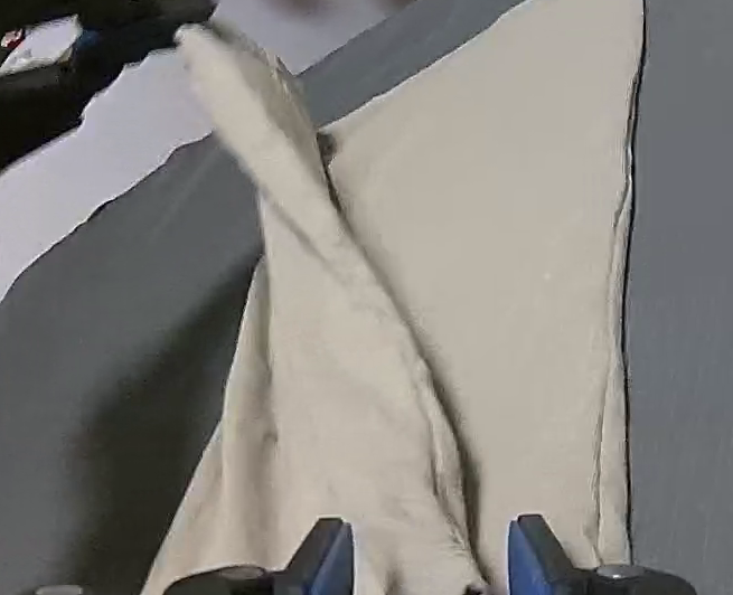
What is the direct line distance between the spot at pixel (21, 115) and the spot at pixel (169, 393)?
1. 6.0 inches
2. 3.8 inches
1

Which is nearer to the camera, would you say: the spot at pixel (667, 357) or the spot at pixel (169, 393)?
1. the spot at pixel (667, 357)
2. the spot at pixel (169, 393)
1

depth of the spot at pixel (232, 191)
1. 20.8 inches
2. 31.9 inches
1

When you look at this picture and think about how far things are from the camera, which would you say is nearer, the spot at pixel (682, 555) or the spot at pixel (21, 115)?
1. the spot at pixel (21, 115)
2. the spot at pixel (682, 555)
2

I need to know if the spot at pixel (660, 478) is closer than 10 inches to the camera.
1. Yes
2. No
1

